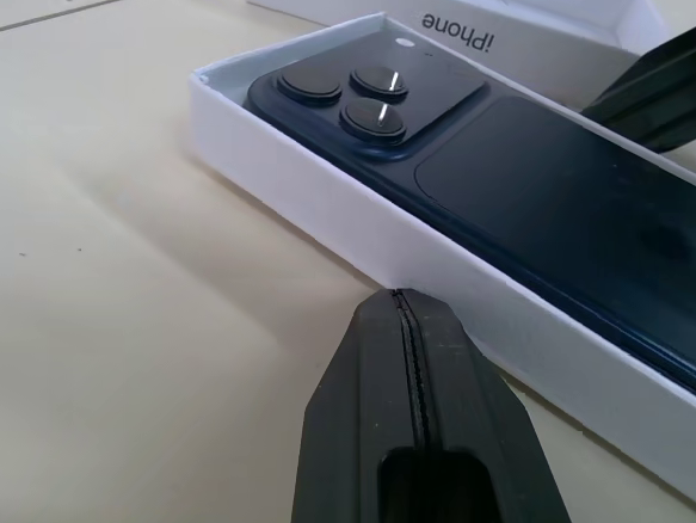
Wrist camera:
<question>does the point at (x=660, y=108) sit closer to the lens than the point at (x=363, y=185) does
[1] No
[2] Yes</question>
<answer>[1]</answer>
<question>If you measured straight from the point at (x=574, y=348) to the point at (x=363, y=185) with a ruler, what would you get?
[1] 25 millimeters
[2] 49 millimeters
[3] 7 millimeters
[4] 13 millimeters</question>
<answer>[2]</answer>
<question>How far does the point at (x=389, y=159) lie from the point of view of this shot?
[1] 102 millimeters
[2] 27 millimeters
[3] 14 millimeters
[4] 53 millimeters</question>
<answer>[1]</answer>
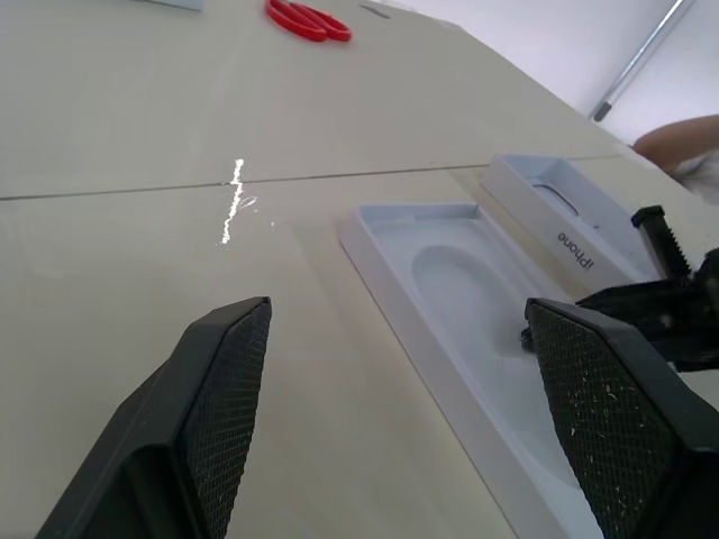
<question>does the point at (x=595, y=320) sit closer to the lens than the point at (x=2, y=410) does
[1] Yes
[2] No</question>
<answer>[1]</answer>
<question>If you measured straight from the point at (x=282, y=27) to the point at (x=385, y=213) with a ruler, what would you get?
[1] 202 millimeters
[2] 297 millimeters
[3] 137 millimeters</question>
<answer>[2]</answer>
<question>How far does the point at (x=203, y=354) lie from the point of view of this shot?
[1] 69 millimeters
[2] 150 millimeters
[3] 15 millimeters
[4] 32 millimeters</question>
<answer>[1]</answer>
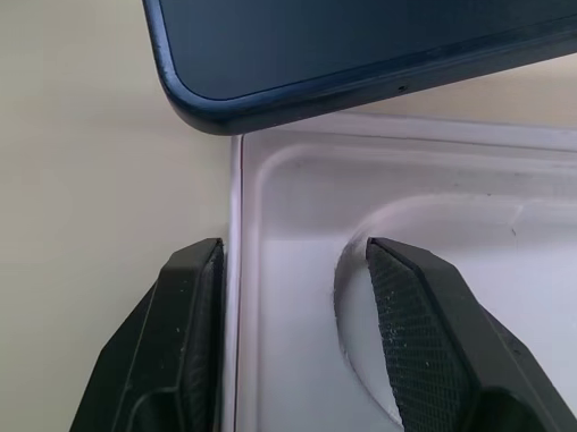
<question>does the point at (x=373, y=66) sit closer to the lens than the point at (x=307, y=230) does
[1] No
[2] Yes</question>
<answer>[2]</answer>
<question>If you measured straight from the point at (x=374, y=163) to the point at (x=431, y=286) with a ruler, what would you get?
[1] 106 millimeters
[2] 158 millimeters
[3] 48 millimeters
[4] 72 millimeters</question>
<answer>[3]</answer>
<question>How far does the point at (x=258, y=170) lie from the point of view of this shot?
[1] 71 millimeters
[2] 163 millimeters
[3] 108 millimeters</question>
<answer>[3]</answer>
